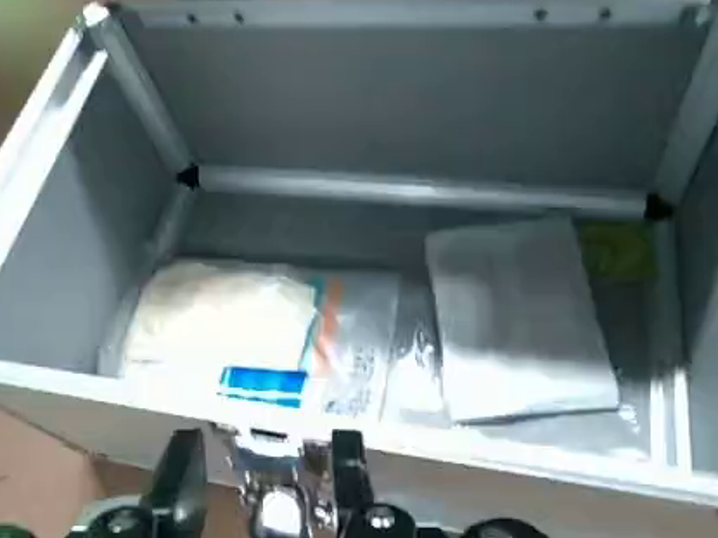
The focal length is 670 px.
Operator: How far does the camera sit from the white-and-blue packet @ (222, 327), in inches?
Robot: 11.9 inches
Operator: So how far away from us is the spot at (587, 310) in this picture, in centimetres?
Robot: 28.9 centimetres
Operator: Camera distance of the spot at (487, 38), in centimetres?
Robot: 24.5 centimetres
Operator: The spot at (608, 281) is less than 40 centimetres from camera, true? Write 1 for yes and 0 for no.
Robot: 1
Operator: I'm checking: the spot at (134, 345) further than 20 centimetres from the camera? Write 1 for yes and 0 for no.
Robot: 1
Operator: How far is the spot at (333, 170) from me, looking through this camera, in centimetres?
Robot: 33.2 centimetres
